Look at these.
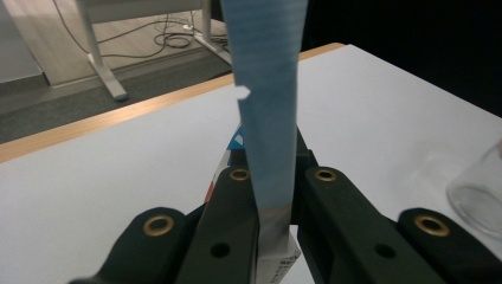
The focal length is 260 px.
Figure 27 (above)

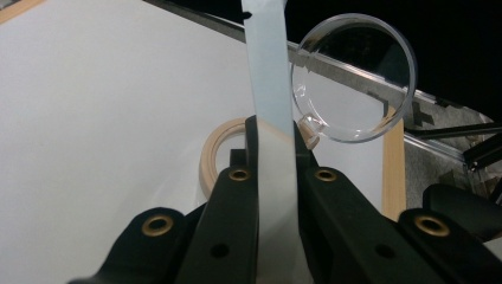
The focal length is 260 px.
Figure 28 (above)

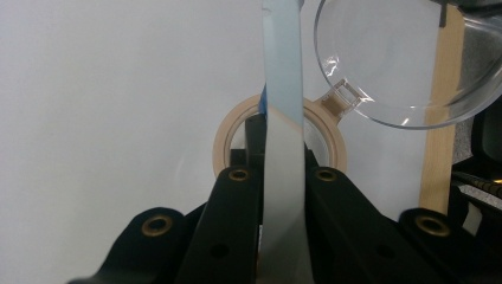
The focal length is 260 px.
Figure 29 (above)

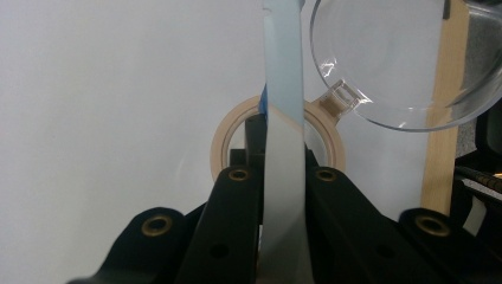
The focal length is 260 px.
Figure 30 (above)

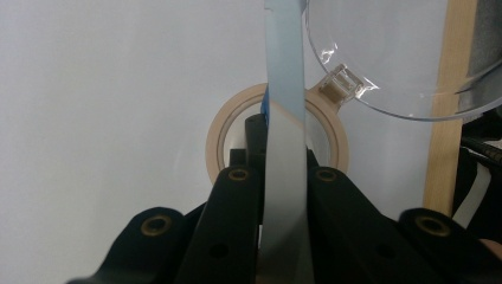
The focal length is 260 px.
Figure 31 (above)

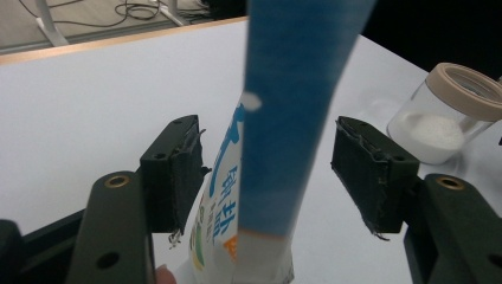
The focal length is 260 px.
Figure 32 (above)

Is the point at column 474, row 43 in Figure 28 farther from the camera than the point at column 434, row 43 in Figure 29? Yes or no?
yes

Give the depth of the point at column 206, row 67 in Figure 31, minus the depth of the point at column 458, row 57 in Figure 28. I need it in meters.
-0.706 metres

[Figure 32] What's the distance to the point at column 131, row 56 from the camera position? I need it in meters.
approx. 0.325 metres

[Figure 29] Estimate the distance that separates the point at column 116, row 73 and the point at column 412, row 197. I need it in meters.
approx. 0.314 metres

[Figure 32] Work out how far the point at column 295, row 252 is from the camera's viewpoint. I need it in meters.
approx. 0.198 metres

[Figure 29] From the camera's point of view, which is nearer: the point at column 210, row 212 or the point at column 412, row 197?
the point at column 210, row 212

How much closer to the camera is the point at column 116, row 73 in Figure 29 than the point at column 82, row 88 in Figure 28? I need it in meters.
0.038 metres

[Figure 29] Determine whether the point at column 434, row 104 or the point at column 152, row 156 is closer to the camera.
the point at column 434, row 104

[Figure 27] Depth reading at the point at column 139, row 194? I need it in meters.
approx. 0.251 metres

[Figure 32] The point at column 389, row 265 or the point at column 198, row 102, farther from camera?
the point at column 198, row 102

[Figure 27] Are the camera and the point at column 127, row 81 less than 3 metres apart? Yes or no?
yes

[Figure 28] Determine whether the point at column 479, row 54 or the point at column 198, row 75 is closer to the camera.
the point at column 198, row 75

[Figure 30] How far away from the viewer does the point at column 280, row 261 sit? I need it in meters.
approx. 0.070 metres

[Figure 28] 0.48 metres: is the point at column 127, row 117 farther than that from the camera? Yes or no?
no

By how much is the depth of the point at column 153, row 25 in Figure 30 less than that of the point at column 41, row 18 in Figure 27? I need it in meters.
1.620 metres

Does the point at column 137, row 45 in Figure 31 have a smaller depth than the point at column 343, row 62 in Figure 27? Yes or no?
yes

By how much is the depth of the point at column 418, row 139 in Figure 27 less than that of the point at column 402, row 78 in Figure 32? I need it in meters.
0.086 metres

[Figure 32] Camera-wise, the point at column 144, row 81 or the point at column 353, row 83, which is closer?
the point at column 144, row 81

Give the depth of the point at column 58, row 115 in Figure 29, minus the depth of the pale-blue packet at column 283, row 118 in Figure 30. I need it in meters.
0.156 metres

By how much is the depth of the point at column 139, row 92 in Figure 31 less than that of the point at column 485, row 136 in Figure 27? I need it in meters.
0.164 metres

